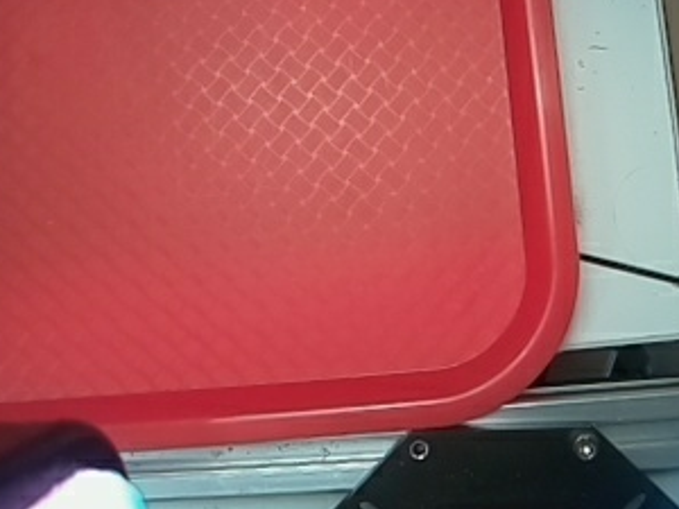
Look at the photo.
[request] Distance of the surface at (x=50, y=89) from the lens in cm?
[reply] 32.6 cm
[request] I want to know how far the surface at (x=270, y=3) is from the camera. (Unit: cm)
[reply] 31.4 cm
[request] How much distance separates the camera from the surface at (x=548, y=315) in cm?
[reply] 29.6 cm
[request] Does the gap between the lens and the surface at (x=329, y=498) exceed 57 cm? Write 1 for yes and 0 for no.
[reply] 0
[request] Can you tell how far the surface at (x=433, y=193) is from the camera in cm?
[reply] 30.9 cm
